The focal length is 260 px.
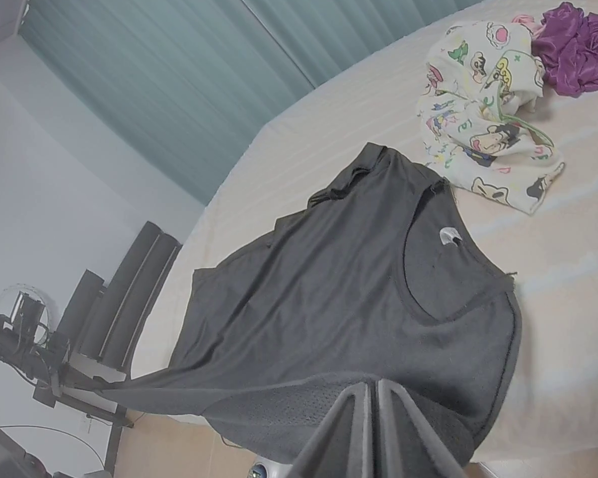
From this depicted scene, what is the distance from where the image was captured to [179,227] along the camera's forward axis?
8.141ft

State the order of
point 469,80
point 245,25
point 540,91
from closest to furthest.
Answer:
point 540,91 → point 469,80 → point 245,25

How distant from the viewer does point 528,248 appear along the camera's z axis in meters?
0.166

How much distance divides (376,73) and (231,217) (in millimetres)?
678

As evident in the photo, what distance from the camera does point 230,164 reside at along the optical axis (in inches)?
89.87

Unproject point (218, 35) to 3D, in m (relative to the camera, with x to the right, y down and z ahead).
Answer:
(-0.589, -1.302, 1.471)

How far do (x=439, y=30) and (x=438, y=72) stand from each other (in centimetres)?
71.9

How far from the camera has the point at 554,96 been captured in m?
0.222

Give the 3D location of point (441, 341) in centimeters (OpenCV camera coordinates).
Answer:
(10.7, 8.0, 17.2)

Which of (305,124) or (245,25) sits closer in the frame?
(305,124)

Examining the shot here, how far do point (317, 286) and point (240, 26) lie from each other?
1.806 m

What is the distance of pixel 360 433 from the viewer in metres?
0.058

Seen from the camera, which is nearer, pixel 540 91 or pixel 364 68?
pixel 540 91

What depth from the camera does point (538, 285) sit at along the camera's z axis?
14.4cm

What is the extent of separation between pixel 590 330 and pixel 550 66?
36.9 centimetres

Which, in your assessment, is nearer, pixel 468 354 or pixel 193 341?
pixel 468 354

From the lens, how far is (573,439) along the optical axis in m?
0.084

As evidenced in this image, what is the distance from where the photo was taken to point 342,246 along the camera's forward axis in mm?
335

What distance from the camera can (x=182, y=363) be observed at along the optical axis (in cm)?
43.9

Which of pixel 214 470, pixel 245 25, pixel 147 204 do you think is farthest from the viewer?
pixel 147 204

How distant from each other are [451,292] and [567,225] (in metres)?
0.123

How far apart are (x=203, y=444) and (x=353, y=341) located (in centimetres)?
118.3

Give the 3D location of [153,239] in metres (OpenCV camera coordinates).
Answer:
(-1.293, -0.009, 2.257)
